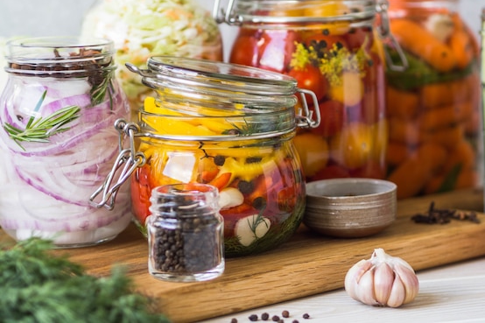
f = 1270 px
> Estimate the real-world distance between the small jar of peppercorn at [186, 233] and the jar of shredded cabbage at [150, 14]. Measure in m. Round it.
0.21 m
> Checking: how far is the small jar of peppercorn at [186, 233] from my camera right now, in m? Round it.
0.81 m
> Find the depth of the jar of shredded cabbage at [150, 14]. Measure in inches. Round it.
37 in
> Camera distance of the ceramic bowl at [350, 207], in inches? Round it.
35 in
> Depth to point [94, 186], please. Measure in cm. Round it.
88 cm
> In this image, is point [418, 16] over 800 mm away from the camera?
yes
